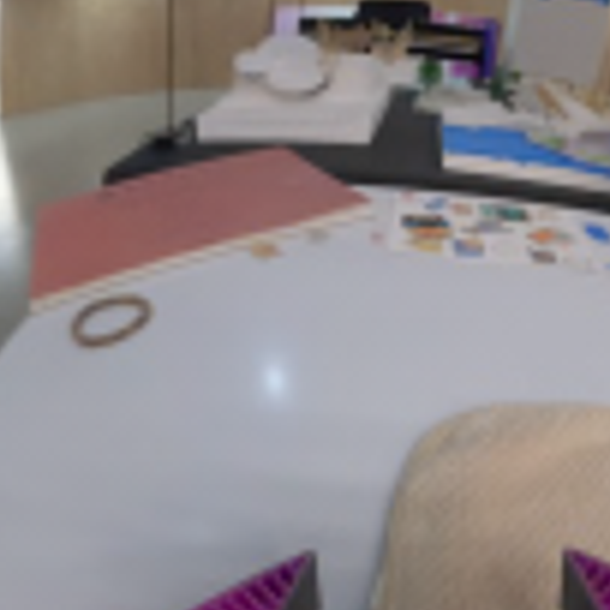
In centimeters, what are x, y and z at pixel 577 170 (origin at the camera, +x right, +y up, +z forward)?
(40.8, 22.2, 71.8)

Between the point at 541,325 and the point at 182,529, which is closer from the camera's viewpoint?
the point at 182,529

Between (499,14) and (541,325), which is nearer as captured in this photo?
(541,325)

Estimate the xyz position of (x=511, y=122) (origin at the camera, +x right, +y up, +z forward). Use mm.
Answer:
(386, 373, 937)

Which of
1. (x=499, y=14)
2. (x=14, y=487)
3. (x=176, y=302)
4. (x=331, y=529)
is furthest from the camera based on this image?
(x=499, y=14)

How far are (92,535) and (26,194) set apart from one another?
3.730 m

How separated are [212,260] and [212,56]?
574.9cm

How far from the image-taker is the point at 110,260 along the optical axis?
1.624ft

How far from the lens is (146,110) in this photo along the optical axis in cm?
509.8

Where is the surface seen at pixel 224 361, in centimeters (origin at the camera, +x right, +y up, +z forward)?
(-5.8, -3.9, 36.9)

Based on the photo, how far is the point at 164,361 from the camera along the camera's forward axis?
373 mm

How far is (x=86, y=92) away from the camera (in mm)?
5783

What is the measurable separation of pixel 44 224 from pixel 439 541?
0.582 meters

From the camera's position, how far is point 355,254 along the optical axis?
493 mm

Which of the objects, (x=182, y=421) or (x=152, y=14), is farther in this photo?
(x=152, y=14)

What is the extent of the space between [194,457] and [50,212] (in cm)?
47.8

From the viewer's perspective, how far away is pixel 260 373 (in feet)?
1.174

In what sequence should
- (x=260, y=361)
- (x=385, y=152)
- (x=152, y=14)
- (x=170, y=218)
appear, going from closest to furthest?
1. (x=260, y=361)
2. (x=170, y=218)
3. (x=385, y=152)
4. (x=152, y=14)

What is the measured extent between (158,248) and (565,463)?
1.348ft

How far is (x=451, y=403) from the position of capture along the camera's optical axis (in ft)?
1.057

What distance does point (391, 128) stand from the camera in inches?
38.98

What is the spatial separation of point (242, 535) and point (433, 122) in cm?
98.6

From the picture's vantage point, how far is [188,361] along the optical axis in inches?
14.63
